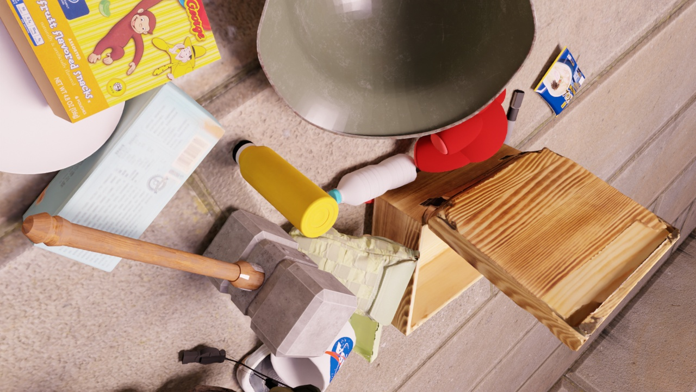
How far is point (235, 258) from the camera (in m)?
0.414
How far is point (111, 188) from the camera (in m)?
0.415
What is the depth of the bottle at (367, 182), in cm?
67.6
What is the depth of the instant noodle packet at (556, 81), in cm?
89.6
